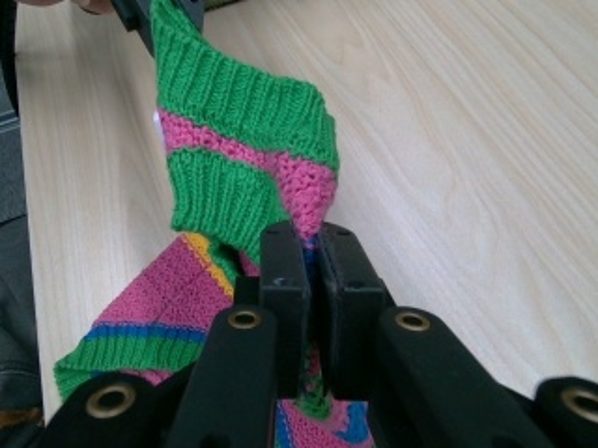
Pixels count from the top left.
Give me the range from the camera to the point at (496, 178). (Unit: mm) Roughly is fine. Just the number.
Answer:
247
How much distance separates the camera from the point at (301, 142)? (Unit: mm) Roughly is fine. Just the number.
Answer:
107
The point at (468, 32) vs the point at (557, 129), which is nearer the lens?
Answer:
point at (557, 129)
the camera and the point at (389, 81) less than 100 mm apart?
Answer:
No.
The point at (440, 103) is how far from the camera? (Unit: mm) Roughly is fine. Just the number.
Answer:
275
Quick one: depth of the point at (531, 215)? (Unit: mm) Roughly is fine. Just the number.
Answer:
235
